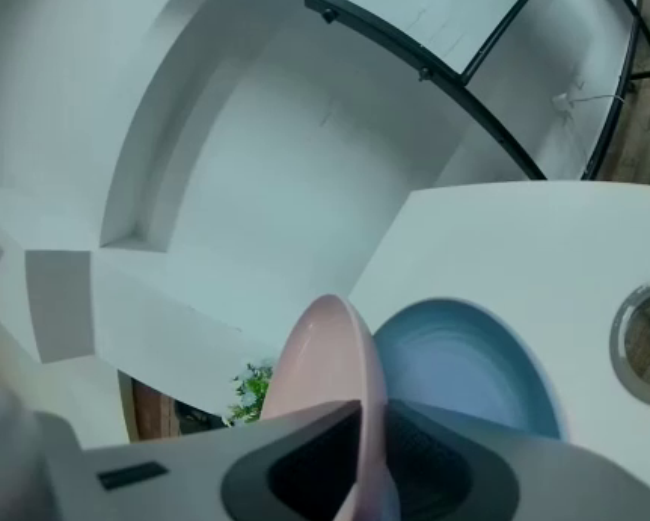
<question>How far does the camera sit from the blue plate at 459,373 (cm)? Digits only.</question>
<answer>13.3</answer>
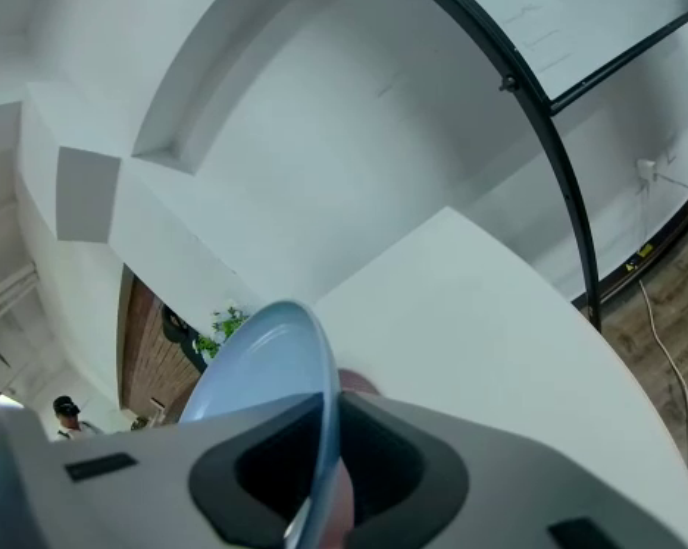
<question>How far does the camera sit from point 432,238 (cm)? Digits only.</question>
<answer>37.5</answer>
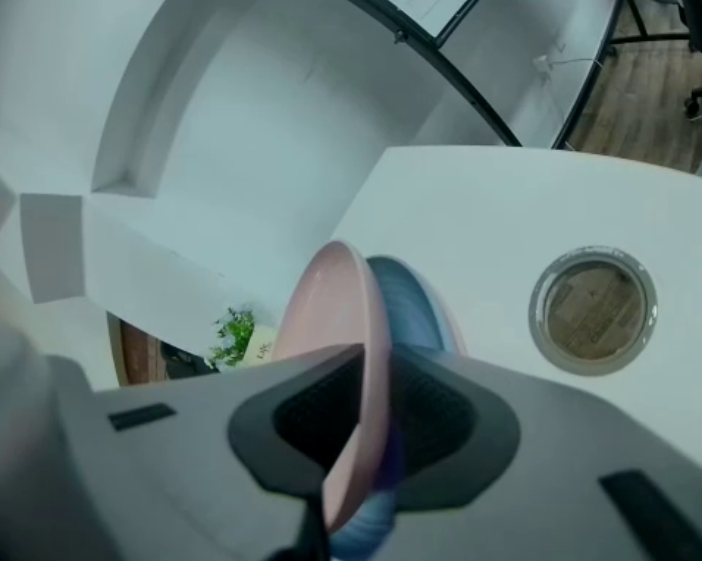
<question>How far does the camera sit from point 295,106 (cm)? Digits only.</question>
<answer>52.9</answer>
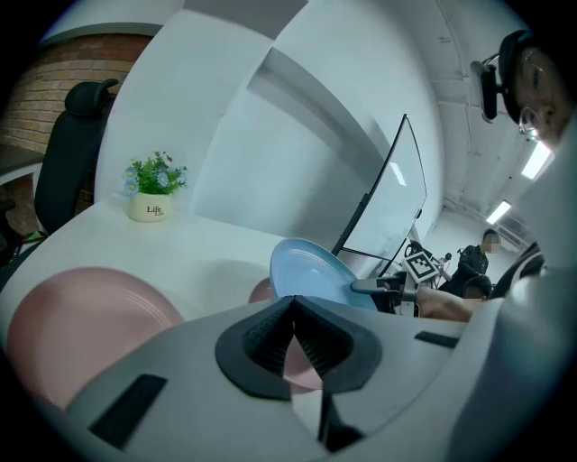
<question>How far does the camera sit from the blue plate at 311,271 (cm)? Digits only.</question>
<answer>26.6</answer>
